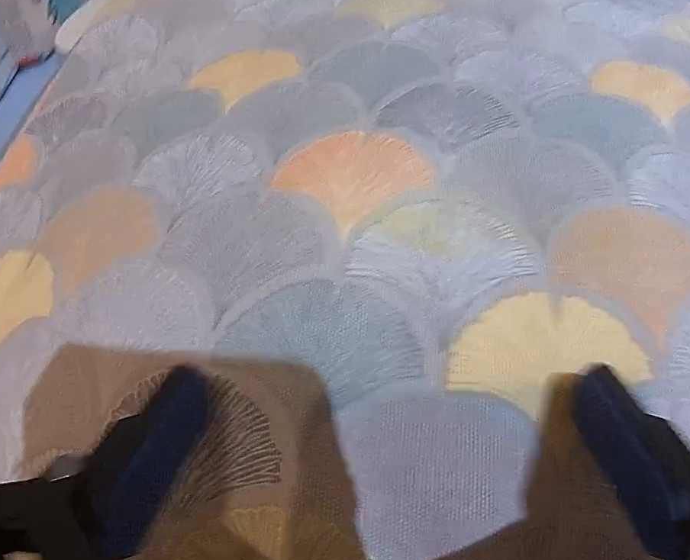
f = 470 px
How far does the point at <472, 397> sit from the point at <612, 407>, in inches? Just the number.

1.4

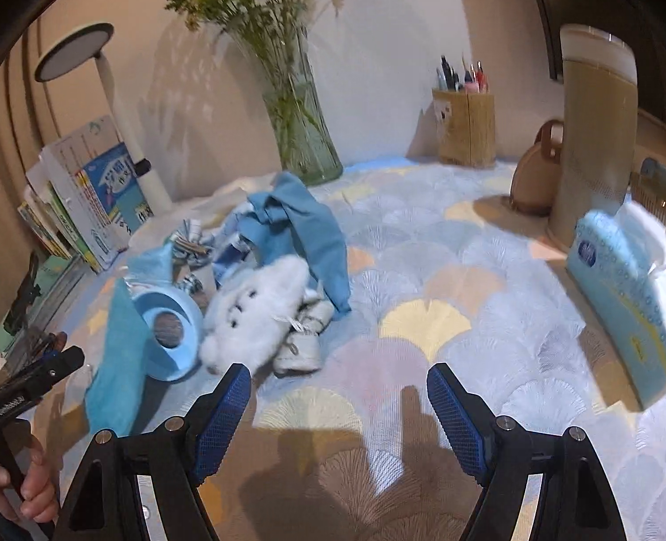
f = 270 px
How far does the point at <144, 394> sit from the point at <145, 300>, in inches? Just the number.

3.0

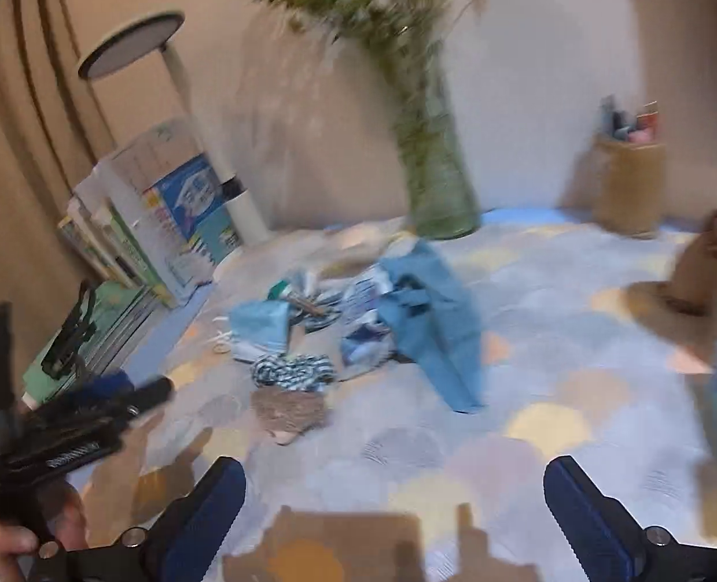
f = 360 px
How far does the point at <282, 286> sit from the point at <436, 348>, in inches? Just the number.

8.0

